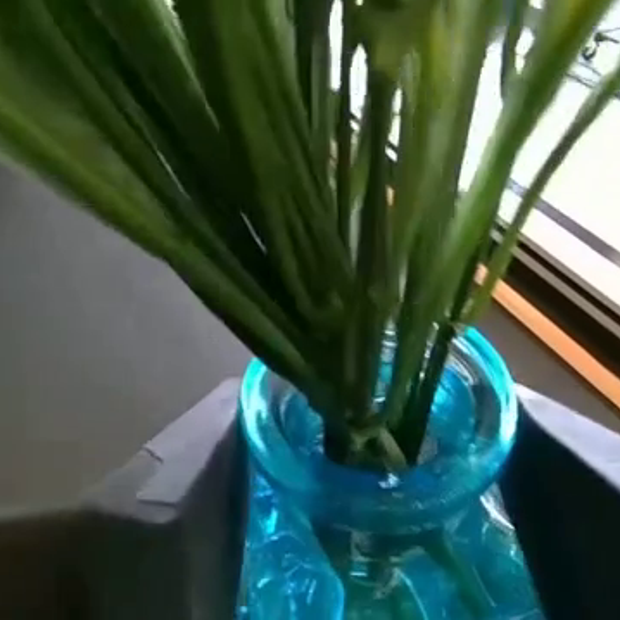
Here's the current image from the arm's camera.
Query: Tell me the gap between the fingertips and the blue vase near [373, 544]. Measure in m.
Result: approximately 0.030 m
